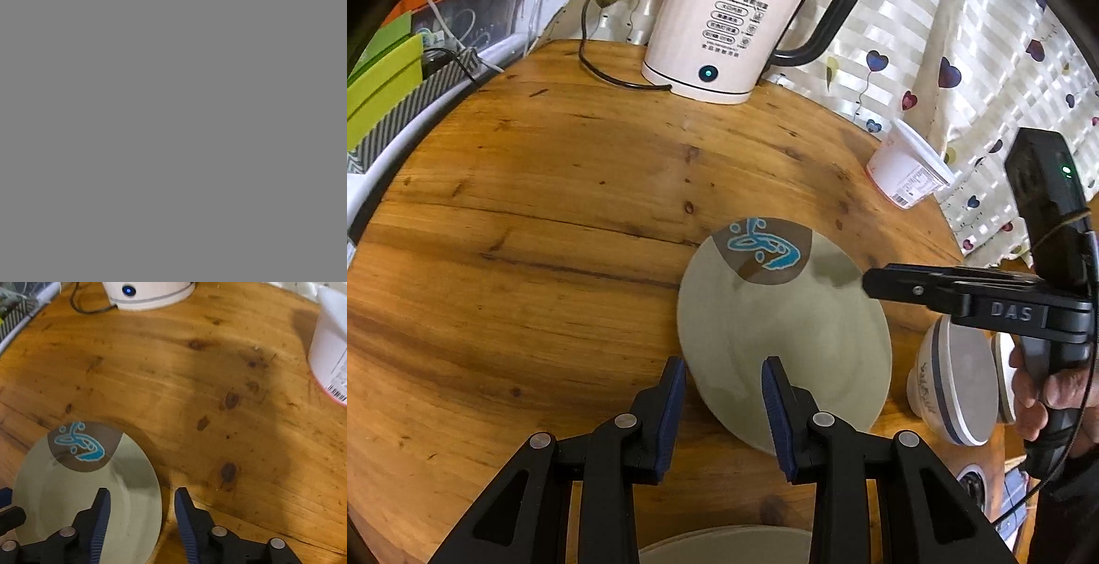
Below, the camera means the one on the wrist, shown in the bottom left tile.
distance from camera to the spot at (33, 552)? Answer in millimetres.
Close to 53 millimetres.
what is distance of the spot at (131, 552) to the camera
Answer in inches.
Estimated at 4.8 inches.
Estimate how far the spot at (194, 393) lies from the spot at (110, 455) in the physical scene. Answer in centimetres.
It comes to 9.6 centimetres.
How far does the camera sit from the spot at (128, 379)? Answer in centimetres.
Around 20.4 centimetres.
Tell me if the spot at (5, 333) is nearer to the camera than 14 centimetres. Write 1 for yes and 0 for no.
0
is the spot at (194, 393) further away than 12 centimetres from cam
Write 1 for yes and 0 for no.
1
